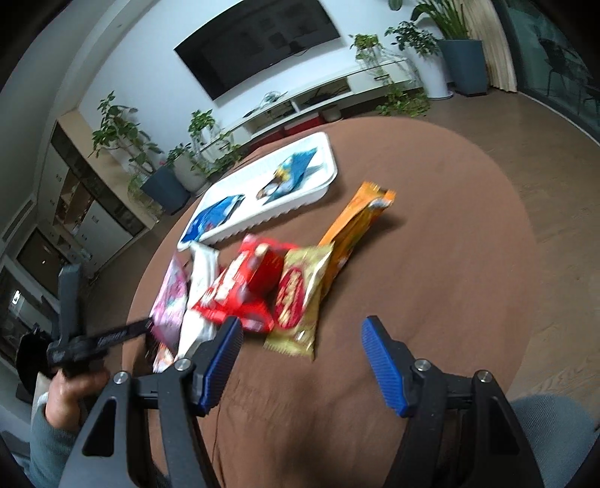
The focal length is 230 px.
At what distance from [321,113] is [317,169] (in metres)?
1.848

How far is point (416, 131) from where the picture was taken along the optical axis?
11.85 inches

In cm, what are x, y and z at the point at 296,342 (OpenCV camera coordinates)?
(-0.4, 6.4, 17.2)

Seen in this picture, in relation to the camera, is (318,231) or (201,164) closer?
(318,231)

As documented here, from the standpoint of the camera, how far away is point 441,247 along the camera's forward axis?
0.167 meters

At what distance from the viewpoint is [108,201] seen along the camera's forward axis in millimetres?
2300

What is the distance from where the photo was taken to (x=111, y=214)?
2.474 metres

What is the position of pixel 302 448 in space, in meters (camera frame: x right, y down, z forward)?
(0.001, 0.128, 0.118)

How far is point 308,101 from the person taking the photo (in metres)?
1.706

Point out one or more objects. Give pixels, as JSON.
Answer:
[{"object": "grey-green sleeve", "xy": [45, 447]}]

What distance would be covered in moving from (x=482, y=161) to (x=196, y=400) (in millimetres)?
334

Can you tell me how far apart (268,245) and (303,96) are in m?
2.060

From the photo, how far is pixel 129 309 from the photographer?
1.673 metres

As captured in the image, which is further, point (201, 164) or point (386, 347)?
point (201, 164)

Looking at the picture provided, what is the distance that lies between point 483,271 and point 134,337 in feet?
1.234

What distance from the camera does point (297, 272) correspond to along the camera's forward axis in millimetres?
188

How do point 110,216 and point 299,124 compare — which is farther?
point 110,216

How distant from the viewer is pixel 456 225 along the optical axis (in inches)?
6.74
